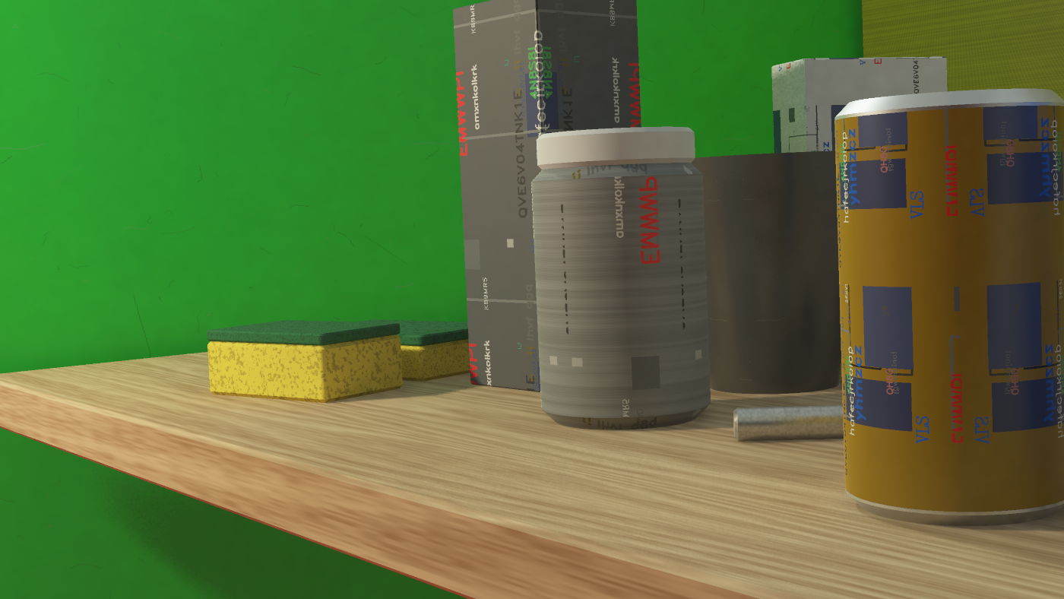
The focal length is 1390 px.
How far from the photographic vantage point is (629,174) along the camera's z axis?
0.569m

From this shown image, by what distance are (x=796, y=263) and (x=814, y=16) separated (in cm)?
79.8

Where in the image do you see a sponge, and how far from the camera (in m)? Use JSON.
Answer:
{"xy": [305, 359], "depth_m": 0.706}

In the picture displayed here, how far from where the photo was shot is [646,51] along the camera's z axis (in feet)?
4.131

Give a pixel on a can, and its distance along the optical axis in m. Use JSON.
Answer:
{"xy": [952, 305], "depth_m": 0.385}

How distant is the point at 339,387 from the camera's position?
707 mm

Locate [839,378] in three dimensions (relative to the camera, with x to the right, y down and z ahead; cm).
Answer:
(15.2, 3.9, 68.5)

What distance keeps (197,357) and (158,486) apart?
0.110m

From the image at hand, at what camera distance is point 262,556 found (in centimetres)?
104.9

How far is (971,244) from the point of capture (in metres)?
0.383

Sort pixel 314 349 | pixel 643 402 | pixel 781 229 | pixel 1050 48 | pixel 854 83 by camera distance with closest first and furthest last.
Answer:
pixel 643 402 < pixel 781 229 < pixel 314 349 < pixel 854 83 < pixel 1050 48

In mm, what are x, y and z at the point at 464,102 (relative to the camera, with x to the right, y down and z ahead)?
(-36, -104, 734)

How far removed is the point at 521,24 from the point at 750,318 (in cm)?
18.5

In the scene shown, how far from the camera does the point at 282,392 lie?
2.358 feet

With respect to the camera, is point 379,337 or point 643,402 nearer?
point 643,402

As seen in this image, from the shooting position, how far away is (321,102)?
106.6 cm

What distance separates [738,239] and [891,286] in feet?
0.863

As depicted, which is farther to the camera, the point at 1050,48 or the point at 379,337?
the point at 1050,48

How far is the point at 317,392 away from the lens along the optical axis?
0.703 m
